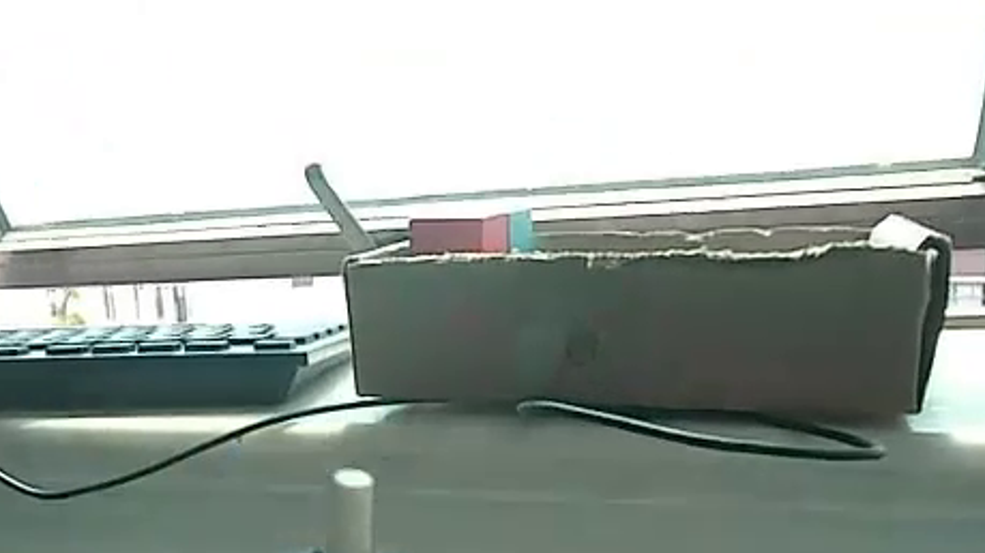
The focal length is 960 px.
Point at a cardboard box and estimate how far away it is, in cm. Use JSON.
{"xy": [644, 326], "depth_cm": 29.0}
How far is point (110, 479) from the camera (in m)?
0.355
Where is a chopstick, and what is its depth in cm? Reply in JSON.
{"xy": [348, 521], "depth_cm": 12.5}
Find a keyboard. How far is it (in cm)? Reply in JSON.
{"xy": [13, 361], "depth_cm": 37.5}
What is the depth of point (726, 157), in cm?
65.8
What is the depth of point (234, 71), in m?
0.715
